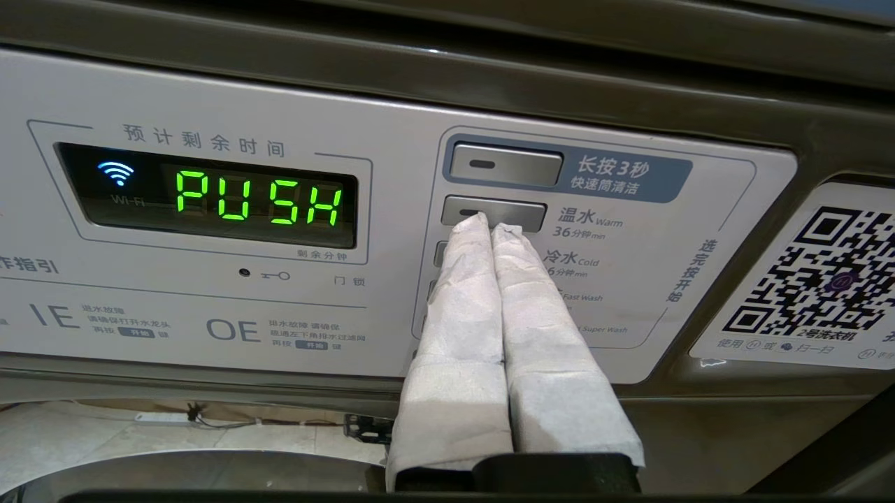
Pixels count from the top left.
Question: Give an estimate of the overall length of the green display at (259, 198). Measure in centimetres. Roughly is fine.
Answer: 7 centimetres.

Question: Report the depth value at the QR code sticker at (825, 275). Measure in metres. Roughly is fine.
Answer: 0.16 metres.

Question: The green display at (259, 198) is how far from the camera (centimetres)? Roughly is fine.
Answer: 12 centimetres.

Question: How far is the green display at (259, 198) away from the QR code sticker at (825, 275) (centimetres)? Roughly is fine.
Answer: 19 centimetres.

